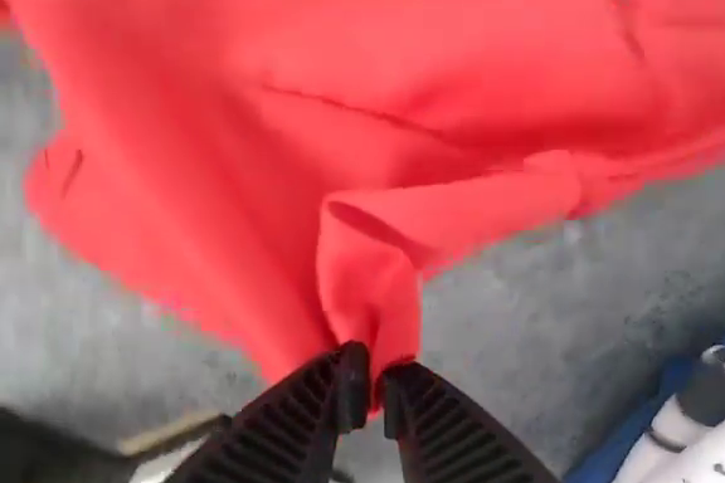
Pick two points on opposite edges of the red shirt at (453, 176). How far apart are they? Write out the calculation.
True span: about 22.8 cm
Edges: (29, 176), (682, 176)
Span in the image = 682 - 29 = 653 px
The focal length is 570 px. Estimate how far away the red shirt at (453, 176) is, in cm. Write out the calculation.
Depth = focal length * true span / span in the image = 570 * 22.8 / 653 = 19.9 cm
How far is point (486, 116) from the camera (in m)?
0.183
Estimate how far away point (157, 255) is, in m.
0.191
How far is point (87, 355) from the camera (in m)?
0.240
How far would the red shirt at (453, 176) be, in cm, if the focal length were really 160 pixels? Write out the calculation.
Depth = focal length * true span / span in the image = 160 * 22.8 / 653 = 5.6 cm
